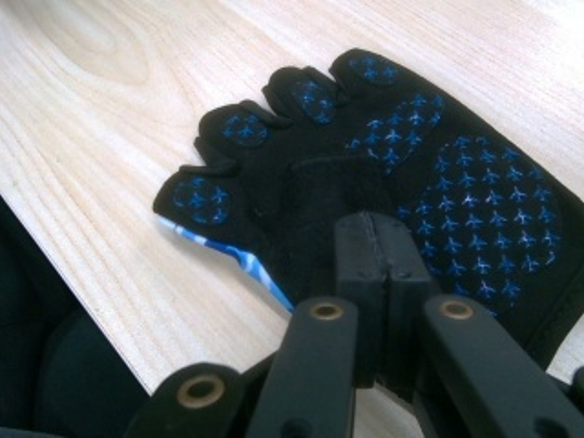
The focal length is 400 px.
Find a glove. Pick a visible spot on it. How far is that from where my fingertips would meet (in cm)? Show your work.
Where the fingertips would meet: pixel (360, 242), depth ≈ 11.2 cm
Glove: pixel (369, 143), depth ≈ 13.0 cm
Ahead = object depth − fingertip depth = 13.0 − 11.2 = 1.8 cm
Right of the fingertips ≈ 0.4 cm
Down from the fingertips ≈ -3.1 cm
Total distance = √(ahead² + right² + down²) = √(1.8² + 0.4² + (-3.1)²) = 3.6 cm
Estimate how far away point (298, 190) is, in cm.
11.1
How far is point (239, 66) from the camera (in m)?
0.151
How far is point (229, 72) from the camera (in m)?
0.150
